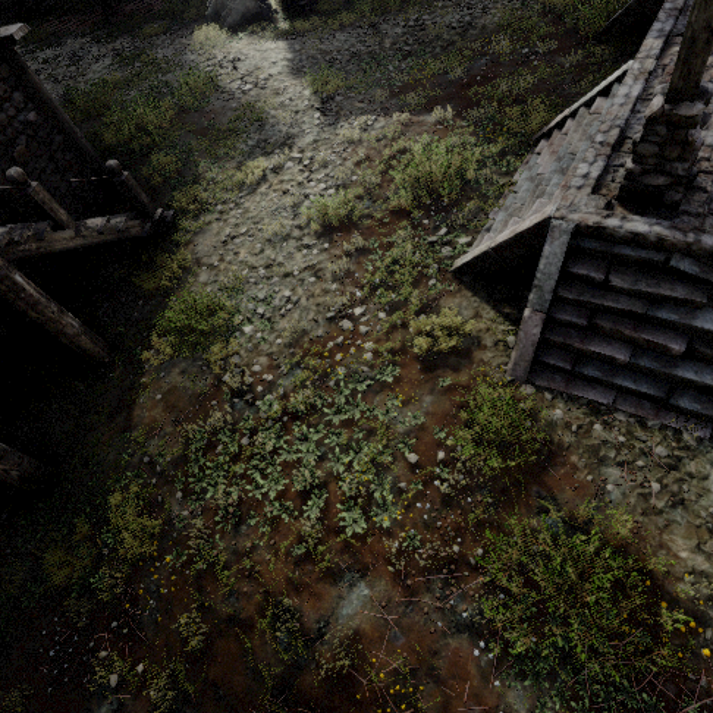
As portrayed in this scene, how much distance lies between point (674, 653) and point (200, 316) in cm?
821

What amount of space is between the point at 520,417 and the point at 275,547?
3708 mm

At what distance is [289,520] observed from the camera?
6438 mm

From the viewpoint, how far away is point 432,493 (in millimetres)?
6152

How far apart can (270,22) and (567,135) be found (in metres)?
12.6

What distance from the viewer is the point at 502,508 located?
5838 millimetres

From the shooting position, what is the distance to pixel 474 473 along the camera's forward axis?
238 inches

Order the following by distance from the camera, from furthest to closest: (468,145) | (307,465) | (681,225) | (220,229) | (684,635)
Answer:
(220,229) → (468,145) → (307,465) → (681,225) → (684,635)

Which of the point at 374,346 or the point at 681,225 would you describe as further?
the point at 374,346

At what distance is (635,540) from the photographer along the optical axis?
5279mm

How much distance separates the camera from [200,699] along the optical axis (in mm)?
5785

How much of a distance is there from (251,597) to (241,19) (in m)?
18.0

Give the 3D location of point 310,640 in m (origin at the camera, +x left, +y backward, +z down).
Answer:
(0.54, -5.59, 3.34)

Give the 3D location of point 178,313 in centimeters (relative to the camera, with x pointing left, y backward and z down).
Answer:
(324, -860, -79)

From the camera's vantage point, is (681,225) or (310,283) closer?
(681,225)

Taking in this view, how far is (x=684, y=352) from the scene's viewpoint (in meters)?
5.79

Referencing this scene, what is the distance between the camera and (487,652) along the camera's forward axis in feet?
16.7

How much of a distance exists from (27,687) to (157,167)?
1099 centimetres

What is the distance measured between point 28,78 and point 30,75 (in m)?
0.07

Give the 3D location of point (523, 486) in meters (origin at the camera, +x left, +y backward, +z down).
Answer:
(-2.11, -5.92, 1.64)

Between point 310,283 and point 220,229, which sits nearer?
point 310,283

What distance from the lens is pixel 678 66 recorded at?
15.7 feet

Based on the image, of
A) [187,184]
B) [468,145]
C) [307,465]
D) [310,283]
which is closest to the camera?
[307,465]
